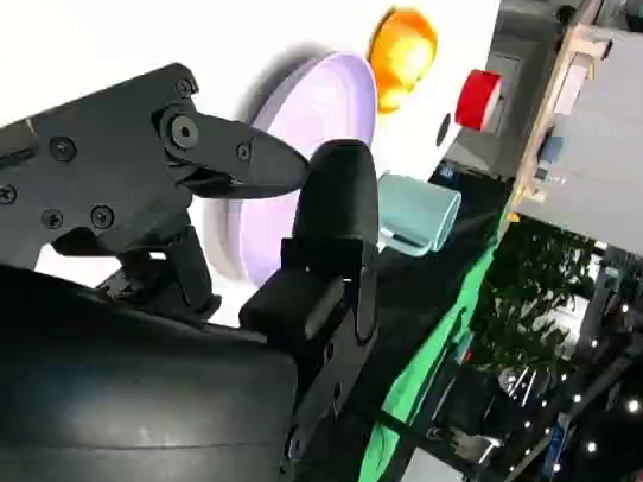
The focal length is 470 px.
Of the two, the spot at pixel column 502, row 356 and the spot at pixel column 361, row 397, which one is farther back? Answer: The spot at pixel column 502, row 356
What's the straight distance from the spot at pixel column 529, row 425 over to the spot at pixel column 382, row 171? Measure in m. Answer: 4.63 m
From the camera's point of view, is the spot at pixel column 382, row 171 more than 1 m away? Answer: No
Assess if the spot at pixel column 634, row 439 is at a larger distance from the camera than the spot at pixel column 167, row 13. Answer: Yes
Could you estimate how far the spot at pixel column 604, row 335 is from the camera? Measure in m. Answer: 4.60 m
What's the range from the camera to the spot at pixel column 529, row 425? Measure in m. Answer: 4.39 m
